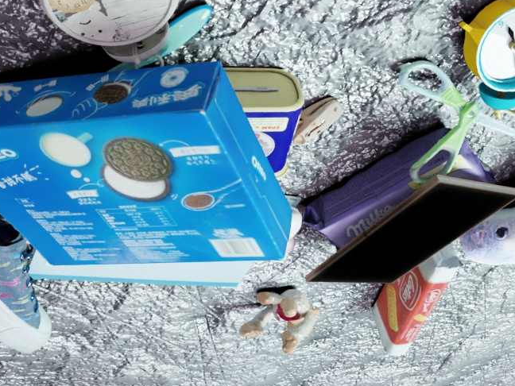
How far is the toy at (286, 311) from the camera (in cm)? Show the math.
Endpoints: (308, 299), (283, 352)
True span ~ 7.6 cm
Span in the image = sqrt((308 - 283)**2 + (352 - 299)**2) = 59 px
Focal length ~ 730 px
Distance from the camera = focal length * true span / span in the image = 730 * 7.6 / 59 = 94.0 cm
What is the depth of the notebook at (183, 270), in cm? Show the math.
Endpoints: (31, 277), (301, 218)
True span ~ 29.9 cm
Span in the image = sqrt((301 - 31)**2 + (277 - 218)**2) = 276 px
Distance from the camera = focal length * true span / span in the image = 730 * 29.9 / 276 = 79.1 cm
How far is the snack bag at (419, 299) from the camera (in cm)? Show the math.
Endpoints: (452, 243), (385, 350)
True span ~ 16.5 cm
Span in the image = sqrt((452 - 385)**2 + (350 - 243)**2) = 126 px
Distance from the camera = focal length * true span / span in the image = 730 * 16.5 / 126 = 95.6 cm
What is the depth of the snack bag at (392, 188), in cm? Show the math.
Endpoints: (306, 224), (474, 152)
True span ~ 20.0 cm
Span in the image = sqrt((474 - 306)**2 + (224 - 152)**2) = 183 px
Distance from the camera = focal length * true span / span in the image = 730 * 20.0 / 183 = 79.8 cm
